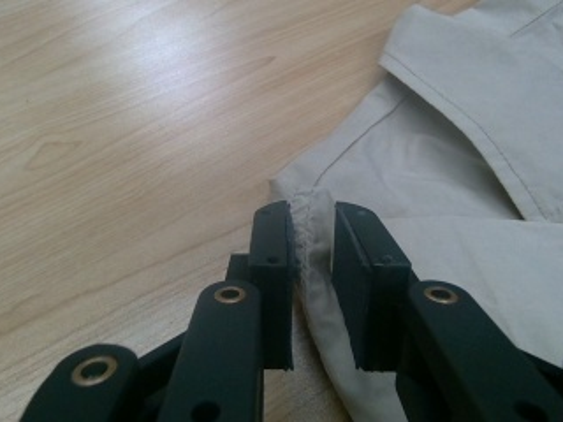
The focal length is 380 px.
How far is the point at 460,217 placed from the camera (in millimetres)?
104

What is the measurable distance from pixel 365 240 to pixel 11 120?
0.495 feet

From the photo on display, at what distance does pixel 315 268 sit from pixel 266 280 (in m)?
0.026

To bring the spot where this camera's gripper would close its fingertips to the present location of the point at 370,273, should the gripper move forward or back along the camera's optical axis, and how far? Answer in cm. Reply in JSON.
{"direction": "back", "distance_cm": 4.0}

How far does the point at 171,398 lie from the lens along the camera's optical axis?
4.8 cm

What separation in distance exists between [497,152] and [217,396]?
9.6 centimetres

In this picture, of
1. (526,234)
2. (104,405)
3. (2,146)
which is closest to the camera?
(104,405)

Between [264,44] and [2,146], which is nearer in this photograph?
[2,146]

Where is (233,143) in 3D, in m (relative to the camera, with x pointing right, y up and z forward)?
(-0.018, 0.026, 0.145)

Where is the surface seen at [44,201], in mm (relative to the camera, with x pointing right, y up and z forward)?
(-82, 3, 131)

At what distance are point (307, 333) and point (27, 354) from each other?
79 mm

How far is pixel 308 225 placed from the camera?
0.341 ft

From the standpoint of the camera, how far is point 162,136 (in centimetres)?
14.7

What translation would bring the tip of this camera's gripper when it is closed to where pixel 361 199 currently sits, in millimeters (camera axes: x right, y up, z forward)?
(15, 10, 0)

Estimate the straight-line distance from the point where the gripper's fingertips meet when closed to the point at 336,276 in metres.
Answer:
0.023

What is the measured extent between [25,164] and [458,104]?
0.496 feet

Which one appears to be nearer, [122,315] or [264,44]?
[122,315]

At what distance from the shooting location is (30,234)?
0.124 m

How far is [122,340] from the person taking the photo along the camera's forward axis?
0.106 m

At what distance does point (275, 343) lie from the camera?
3.04 inches

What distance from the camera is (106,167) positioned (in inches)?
5.45

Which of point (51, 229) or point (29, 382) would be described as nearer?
point (29, 382)

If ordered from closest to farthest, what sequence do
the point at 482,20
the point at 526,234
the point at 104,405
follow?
the point at 104,405 < the point at 526,234 < the point at 482,20

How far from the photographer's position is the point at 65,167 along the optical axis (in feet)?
0.454

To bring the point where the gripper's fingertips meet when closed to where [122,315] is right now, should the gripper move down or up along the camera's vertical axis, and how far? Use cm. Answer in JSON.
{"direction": "down", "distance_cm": 2.4}

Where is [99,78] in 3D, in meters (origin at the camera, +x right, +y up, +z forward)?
(-0.079, 0.058, 0.164)

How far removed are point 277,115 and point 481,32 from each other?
7.8 centimetres
